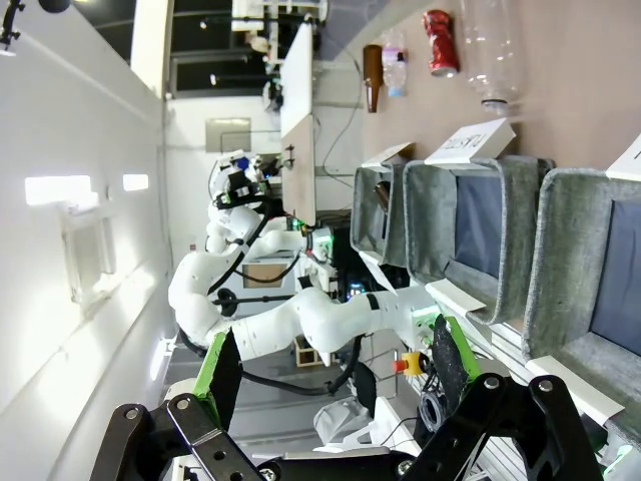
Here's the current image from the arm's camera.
(1) Estimate the true distance between the CAN basket at pixel x=560, y=242 and the red can at pixel x=438, y=29. No need to be exact. Say it as you would aloud.
Solution: four hundred sixty millimetres
(2) Estimate the true distance between the spot at x=397, y=272 and the spot at x=36, y=337. No need to be exact. Say it as you would aloud.
Solution: two thousand one hundred sixty-one millimetres
(3) Estimate the true distance between the spot at x=392, y=86 and the spot at x=355, y=331. No need to be exact. Say it as you would aloud.
Solution: six hundred thirty millimetres
(4) Estimate the true distance between the spot at x=130, y=210 and the spot at x=172, y=253. No need to be exact. Say it as you would aloud.
Solution: two thousand one hundred twelve millimetres
(5) what is distance of the red can at pixel x=438, y=29 to the camera
No need to be exact. Say it as you would aloud.
Solution: five hundred seventy-four millimetres
